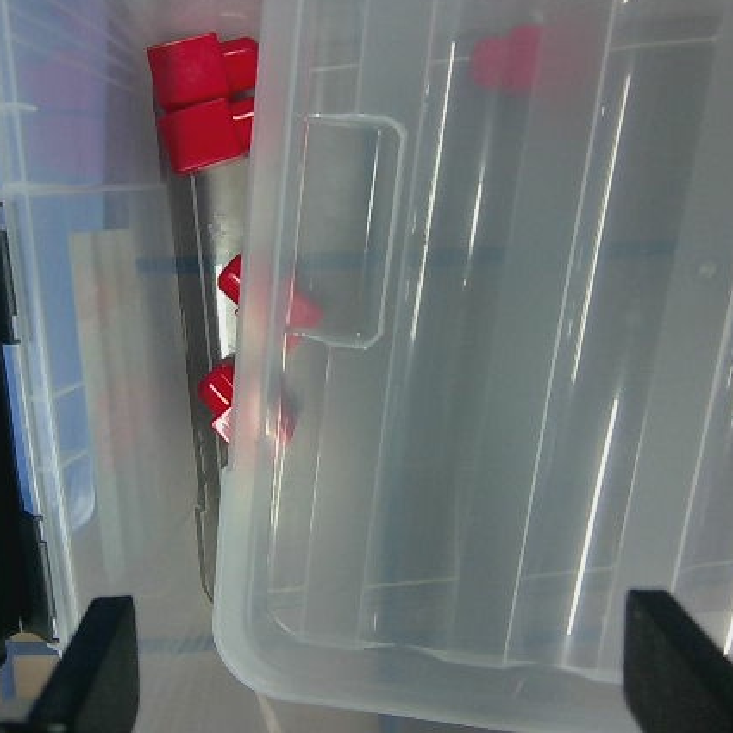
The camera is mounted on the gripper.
Prompt: what is distance of the red blocks near x=204, y=73 to the camera
Response: In this image, the depth of the red blocks near x=204, y=73 is roughly 0.410 metres.

Prompt: How far is the red blocks near x=204, y=73 from the tool's pointing line, up or down, in the wrist camera image?
Response: In the tool frame, the up-or-down offset from the tool line to the red blocks near x=204, y=73 is 0.156 metres up.

Prompt: Say whether the arm needs to shift left or right to align with the red blocks near x=204, y=73.
Response: The side of the gripper that the red blocks near x=204, y=73 is on is the left.

